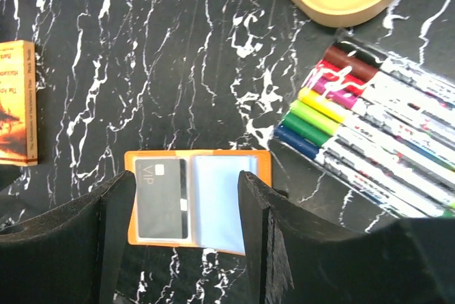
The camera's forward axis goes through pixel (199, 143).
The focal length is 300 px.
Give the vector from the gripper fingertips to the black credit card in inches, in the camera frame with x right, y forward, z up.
(-1.3, 6.3, -0.5)

